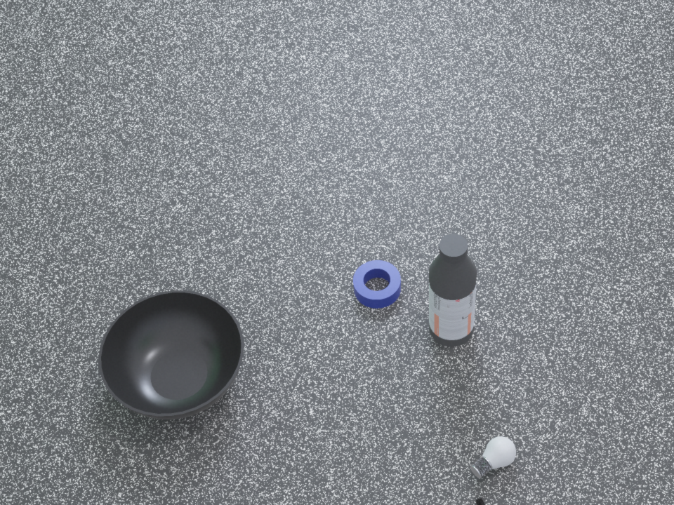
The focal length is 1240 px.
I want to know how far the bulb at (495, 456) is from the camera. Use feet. 4.3
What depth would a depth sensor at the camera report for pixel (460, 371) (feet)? 4.6
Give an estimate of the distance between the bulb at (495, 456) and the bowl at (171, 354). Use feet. 1.3
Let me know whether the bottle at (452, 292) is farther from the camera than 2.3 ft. yes
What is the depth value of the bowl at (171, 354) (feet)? 4.7
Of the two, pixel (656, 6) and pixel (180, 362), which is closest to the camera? pixel (180, 362)
